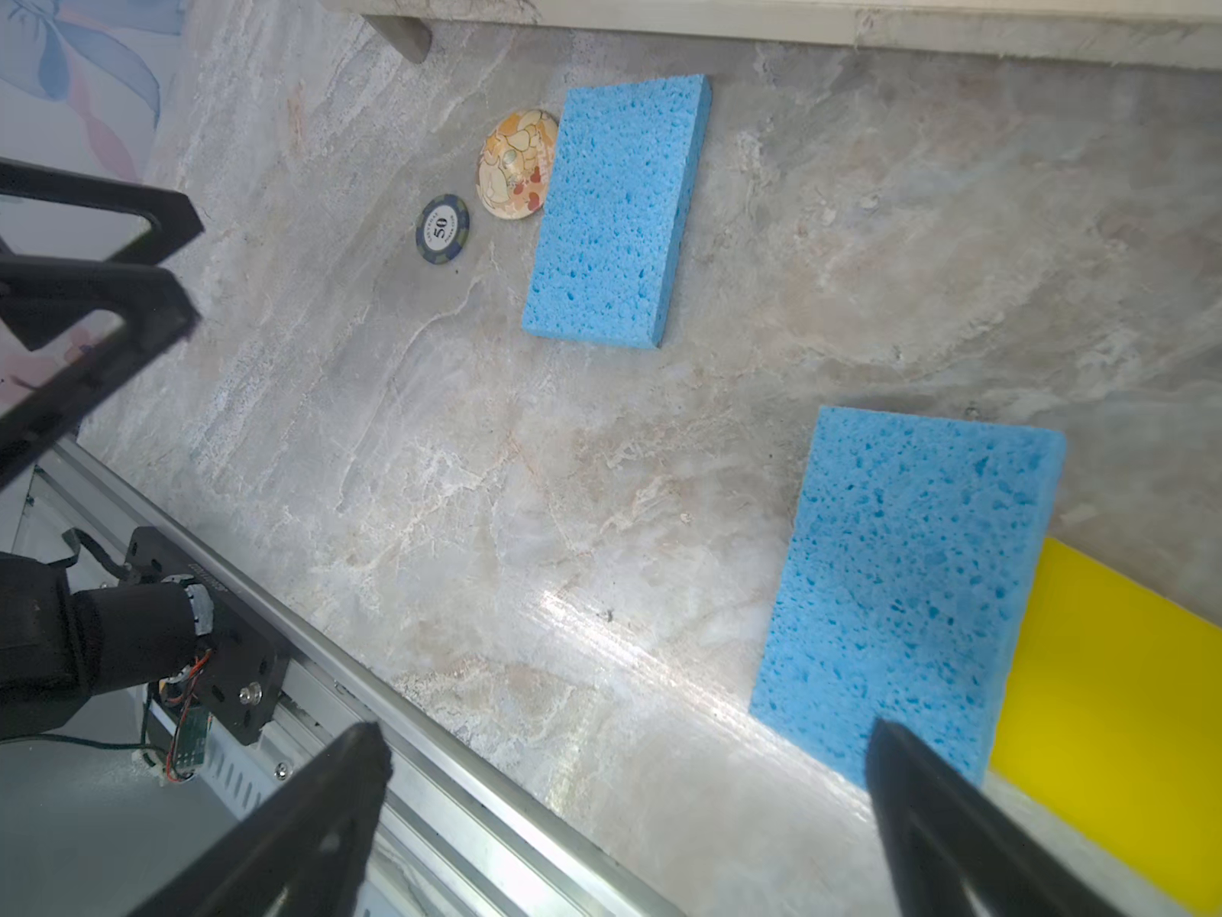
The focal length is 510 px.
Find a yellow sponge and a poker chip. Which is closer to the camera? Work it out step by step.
Yellow sponge: at (1161, 733), depth ≈ 15.0 cm
Poker chip: at (443, 227), depth ≈ 31.2 cm
Compare the depths: 15.0 < 31.2
Answer: yellow sponge
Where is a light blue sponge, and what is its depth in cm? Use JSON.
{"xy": [631, 131], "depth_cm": 25.2}
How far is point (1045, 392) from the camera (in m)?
0.19
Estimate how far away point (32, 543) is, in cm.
49.7
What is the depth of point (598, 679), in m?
0.25
